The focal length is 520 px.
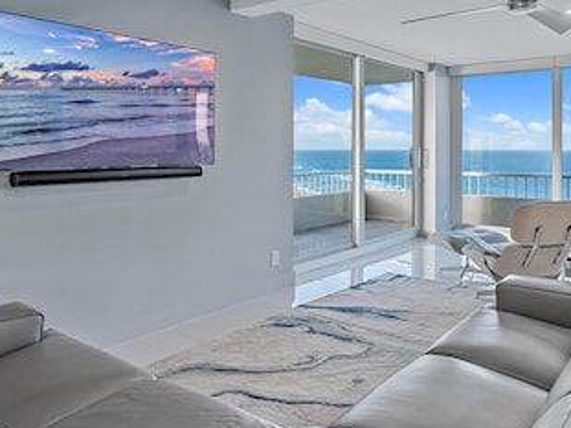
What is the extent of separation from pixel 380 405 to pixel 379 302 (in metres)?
2.53

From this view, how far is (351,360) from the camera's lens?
301cm

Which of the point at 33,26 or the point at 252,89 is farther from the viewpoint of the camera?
the point at 252,89

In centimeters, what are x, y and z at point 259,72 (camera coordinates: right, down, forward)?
(-18, -113, 412)

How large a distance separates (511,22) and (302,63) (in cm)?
202

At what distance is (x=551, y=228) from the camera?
350 centimetres

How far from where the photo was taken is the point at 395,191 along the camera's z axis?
6831 millimetres

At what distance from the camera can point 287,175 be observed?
4471 millimetres

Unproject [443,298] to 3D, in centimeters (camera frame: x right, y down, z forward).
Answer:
(125, 65, 404)

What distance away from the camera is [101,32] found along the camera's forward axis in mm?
3136

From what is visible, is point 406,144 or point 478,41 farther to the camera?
point 406,144

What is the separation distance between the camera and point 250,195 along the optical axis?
13.8 ft

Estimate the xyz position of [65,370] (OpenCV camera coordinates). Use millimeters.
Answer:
(-687, 488, 1903)

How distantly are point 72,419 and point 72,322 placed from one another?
69.7 inches

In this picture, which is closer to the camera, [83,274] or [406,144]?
[83,274]

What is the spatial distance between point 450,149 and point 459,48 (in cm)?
180

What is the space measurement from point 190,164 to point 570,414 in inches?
120

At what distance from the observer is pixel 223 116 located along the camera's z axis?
3904 millimetres

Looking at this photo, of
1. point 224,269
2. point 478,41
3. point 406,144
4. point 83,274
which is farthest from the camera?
point 406,144

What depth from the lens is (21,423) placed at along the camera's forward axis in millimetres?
1636

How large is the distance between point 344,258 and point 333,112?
1537mm

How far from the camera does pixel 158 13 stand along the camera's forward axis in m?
3.47

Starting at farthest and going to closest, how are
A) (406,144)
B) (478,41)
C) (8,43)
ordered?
(406,144) → (478,41) → (8,43)
